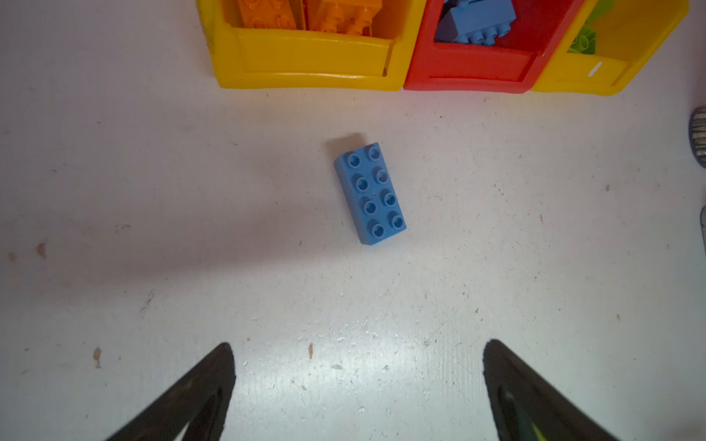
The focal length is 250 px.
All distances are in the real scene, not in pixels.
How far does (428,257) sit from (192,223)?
175mm

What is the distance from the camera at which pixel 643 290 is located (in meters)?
0.291

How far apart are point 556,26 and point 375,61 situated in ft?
0.456

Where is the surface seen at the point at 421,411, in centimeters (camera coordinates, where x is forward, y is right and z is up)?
(20.3, 5.6, -14.4)

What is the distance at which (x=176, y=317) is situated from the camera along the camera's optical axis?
0.512 ft

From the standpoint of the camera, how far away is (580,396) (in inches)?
10.01

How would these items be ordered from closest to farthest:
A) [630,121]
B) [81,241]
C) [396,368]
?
[81,241], [396,368], [630,121]

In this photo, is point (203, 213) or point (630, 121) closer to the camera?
point (203, 213)

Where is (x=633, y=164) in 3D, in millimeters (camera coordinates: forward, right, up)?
(295, 335, 63)

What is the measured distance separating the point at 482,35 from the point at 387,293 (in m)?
0.208

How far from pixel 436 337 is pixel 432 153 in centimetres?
14.5

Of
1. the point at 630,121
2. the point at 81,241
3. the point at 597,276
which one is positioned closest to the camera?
the point at 81,241

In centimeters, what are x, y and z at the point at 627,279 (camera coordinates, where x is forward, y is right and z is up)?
(28.3, 31.3, -6.3)

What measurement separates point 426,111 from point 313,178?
11.4 centimetres

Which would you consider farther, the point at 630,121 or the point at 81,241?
the point at 630,121

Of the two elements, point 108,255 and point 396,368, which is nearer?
point 108,255

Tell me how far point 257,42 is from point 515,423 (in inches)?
7.60

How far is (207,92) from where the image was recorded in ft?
0.543

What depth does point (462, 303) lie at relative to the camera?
0.217m

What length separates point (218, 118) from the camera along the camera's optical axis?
0.167 meters

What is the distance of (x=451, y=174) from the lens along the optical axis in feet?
0.717

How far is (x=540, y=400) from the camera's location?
2.54 inches

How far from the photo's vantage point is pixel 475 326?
0.220 m
